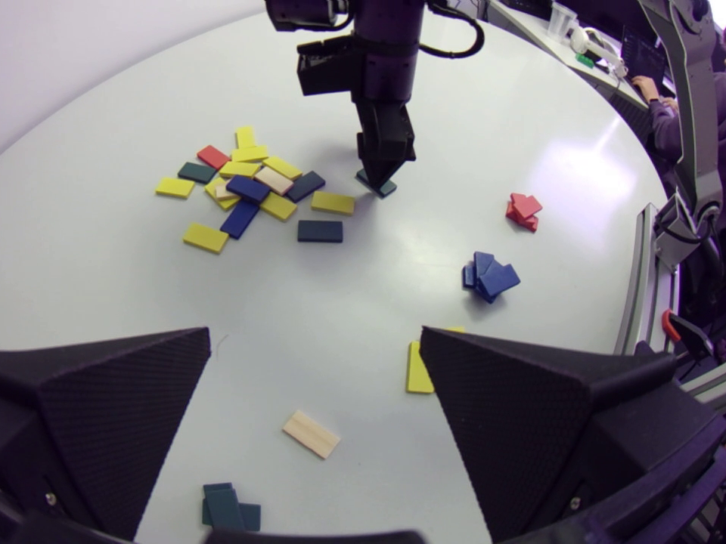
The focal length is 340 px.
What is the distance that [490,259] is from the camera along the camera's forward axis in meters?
0.322

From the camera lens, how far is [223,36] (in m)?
0.523

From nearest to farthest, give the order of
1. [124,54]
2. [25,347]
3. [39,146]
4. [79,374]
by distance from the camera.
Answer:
[79,374] → [25,347] → [39,146] → [124,54]

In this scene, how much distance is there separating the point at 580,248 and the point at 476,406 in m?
0.382

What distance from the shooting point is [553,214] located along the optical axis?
1.277ft

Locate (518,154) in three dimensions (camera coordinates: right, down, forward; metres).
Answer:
(0.228, -0.162, 0.438)

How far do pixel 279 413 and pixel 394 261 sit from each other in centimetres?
16.9

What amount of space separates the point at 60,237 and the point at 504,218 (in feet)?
1.669

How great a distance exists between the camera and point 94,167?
12.74 inches

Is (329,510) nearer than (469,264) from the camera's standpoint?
Yes

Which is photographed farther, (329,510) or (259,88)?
(259,88)

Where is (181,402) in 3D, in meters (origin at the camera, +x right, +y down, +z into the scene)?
(-0.049, 0.038, 0.082)

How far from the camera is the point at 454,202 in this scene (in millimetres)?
369

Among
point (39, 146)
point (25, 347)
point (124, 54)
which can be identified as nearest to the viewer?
point (25, 347)

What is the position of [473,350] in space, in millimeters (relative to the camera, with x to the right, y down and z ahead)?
(29, 21, 85)

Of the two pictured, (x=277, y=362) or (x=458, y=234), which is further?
(x=458, y=234)

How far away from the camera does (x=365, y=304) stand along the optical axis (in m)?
0.294

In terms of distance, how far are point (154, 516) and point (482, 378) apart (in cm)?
26.4

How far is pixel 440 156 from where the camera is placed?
1.332 ft

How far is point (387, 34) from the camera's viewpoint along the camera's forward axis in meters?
0.216

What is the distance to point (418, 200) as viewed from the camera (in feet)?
1.188

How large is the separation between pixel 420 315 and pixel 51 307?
1.181 ft

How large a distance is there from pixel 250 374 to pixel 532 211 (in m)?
0.338
